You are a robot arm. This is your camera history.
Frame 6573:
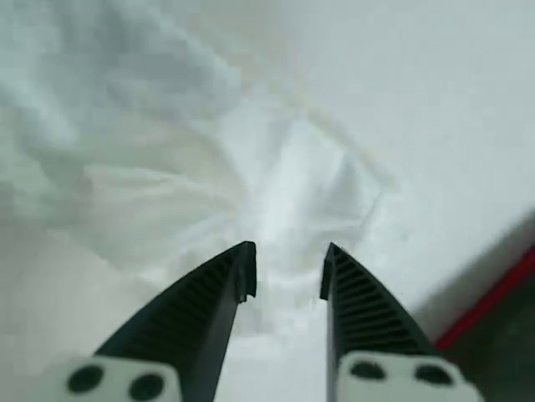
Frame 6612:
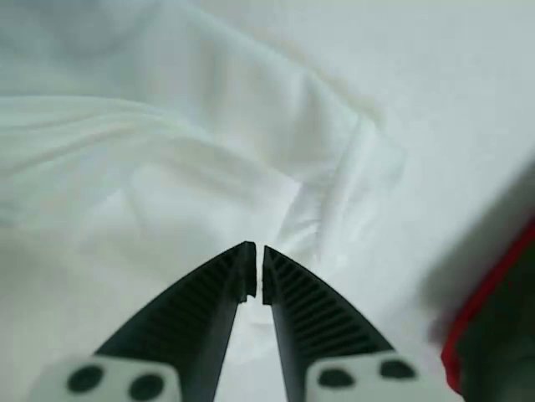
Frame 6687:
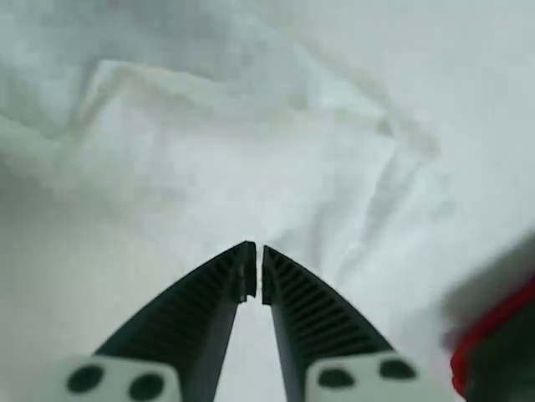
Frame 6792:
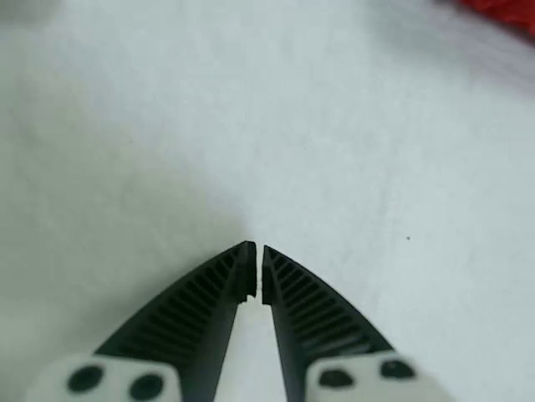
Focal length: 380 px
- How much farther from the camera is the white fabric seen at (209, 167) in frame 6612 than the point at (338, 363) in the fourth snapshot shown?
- 86 millimeters.
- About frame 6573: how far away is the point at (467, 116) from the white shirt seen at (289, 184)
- 100 millimeters.
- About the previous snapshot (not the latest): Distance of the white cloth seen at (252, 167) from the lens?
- 174 millimeters.
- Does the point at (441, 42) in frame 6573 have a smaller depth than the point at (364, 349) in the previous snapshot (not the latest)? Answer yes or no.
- No.
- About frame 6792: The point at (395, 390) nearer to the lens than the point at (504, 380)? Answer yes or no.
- Yes.
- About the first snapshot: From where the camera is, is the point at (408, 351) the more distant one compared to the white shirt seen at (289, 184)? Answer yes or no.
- No.
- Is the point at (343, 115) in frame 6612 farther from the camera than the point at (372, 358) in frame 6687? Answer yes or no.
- Yes.
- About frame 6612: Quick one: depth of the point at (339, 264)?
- 180 millimeters.
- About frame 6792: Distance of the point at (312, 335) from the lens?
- 88 millimeters.
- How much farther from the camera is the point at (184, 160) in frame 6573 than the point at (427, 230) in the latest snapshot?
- 42 millimeters.
